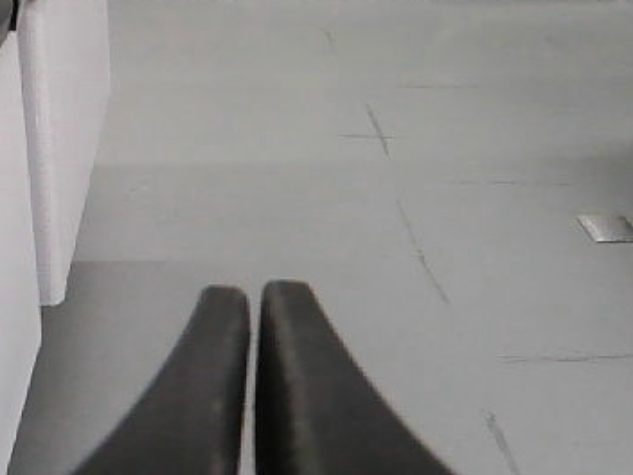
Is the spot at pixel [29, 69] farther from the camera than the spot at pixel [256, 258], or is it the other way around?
the spot at pixel [256, 258]

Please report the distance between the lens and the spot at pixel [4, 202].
around 868 mm

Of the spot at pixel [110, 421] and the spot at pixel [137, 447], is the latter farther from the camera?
no

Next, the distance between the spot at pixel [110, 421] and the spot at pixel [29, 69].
around 695 mm

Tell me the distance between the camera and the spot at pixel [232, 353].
around 94 mm

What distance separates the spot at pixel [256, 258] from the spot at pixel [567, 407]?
around 683 mm

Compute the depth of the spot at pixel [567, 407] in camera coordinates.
around 1573 mm

